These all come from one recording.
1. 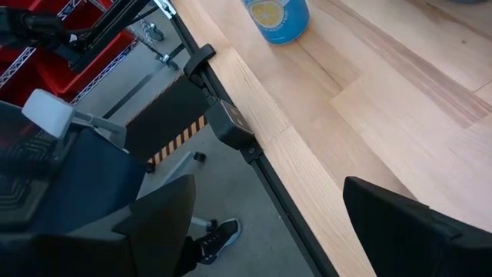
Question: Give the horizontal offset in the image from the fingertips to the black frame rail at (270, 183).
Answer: Right: 1.7 centimeters

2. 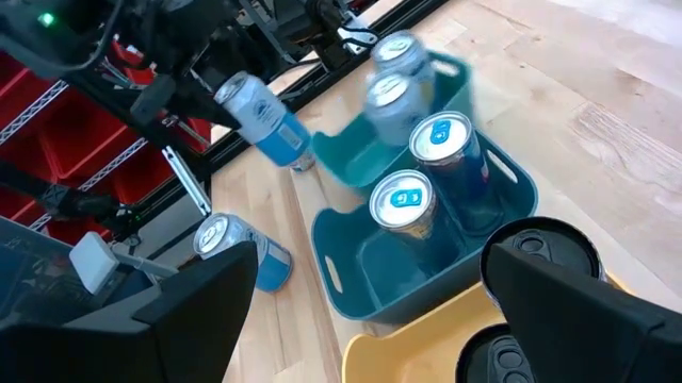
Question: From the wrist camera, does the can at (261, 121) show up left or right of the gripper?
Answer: Left

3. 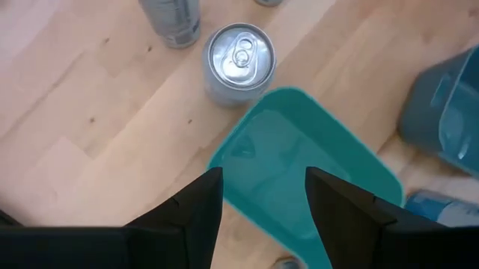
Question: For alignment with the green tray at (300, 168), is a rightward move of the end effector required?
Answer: Yes

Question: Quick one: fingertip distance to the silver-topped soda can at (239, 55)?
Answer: Approx. 12.1 centimeters

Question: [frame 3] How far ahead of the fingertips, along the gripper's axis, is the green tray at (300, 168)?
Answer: Approx. 20.1 centimeters

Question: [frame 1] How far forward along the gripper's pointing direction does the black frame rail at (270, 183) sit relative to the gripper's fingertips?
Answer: Approx. 15.2 centimeters

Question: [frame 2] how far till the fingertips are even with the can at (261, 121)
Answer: Approx. 31.4 centimeters

